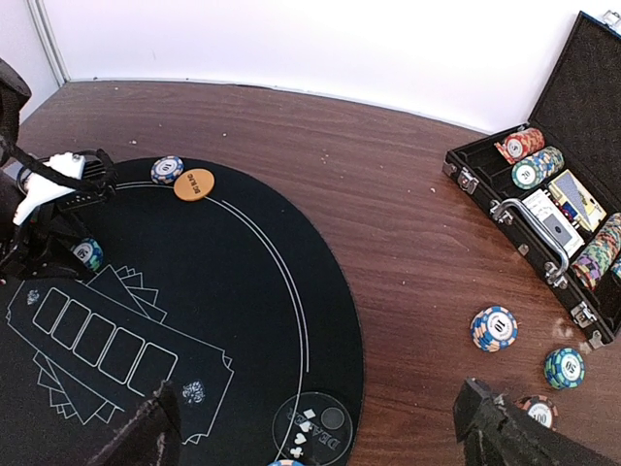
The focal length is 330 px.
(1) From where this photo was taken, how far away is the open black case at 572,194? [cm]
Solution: The distance from the camera to the open black case at 572,194 is 35.1 centimetres.
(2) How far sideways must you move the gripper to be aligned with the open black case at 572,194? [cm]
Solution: The lateral shift required before the jaws line up with the open black case at 572,194 is 34.8 centimetres right.
